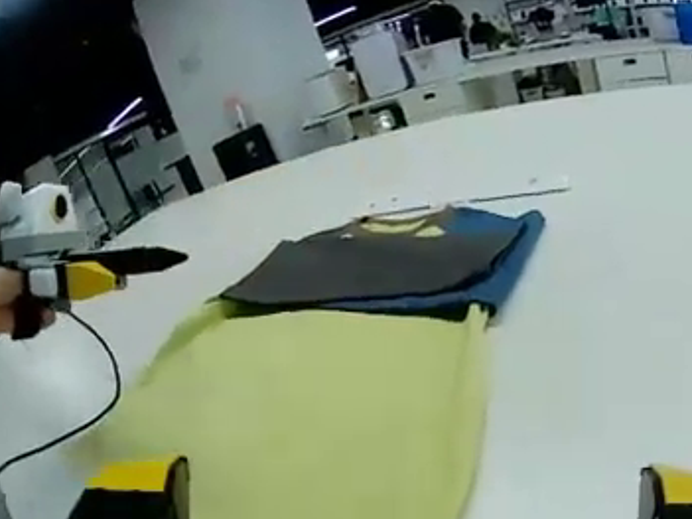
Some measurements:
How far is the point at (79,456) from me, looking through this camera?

320 mm

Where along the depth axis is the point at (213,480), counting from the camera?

234 mm

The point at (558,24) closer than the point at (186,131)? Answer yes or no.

no

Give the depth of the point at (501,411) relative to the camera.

207 mm

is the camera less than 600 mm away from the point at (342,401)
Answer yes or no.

yes

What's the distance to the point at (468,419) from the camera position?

197 mm

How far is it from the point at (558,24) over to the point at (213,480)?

6042 mm

